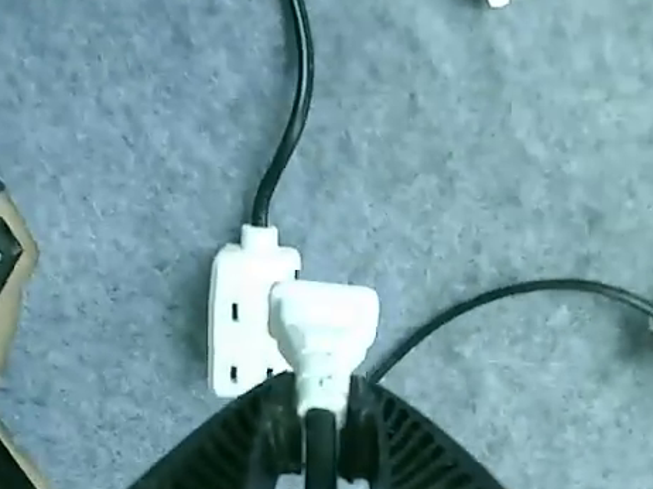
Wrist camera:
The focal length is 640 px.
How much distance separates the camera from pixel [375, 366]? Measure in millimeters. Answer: I'd say 231 mm.
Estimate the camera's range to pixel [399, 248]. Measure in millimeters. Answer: Roughly 219 mm from the viewpoint.
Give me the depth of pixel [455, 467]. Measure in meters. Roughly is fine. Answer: 0.10 m or so.
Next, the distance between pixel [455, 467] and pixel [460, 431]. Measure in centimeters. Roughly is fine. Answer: Roughly 15 cm in a straight line.
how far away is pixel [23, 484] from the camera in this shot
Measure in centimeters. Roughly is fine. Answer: Roughly 24 cm.
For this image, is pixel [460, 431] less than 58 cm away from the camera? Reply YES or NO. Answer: YES
